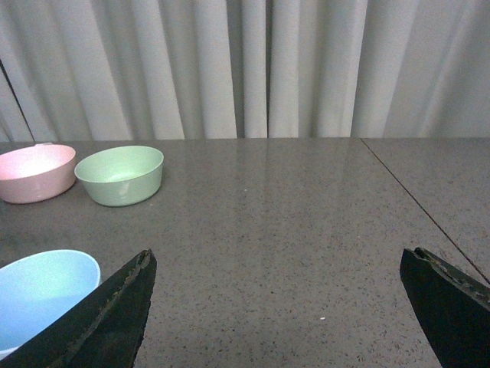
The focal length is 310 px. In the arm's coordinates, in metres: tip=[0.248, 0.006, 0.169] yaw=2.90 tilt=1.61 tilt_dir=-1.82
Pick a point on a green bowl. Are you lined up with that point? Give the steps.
Green bowl: pixel (106, 183)
Where the gripper would land if lowered vertically: below the image
Offset right in the image ≈ -0.183 m
Offset up in the image ≈ 0.253 m
Image right, in the arm's axes = (cos(yaw), sin(yaw)) = (cos(2.90), sin(2.90)) = (-0.971, 0.239)
Image up, in the arm's axes = (-sin(yaw), cos(yaw)) = (-0.239, -0.971)
Move = offset right · image right + offset up · image up = -0.183 · (-0.971, 0.239) + 0.253 · (-0.239, -0.971) = (0.117, -0.289) m
Target = tip + move = (0.248, 0.006) + (0.117, -0.289) = (0.365, -0.283) m
Distance to move = √(0.117² + (-0.289)²) = 0.312 m
Lined up (within 0.02 m)? 0.312 ≥ 0.02, so no
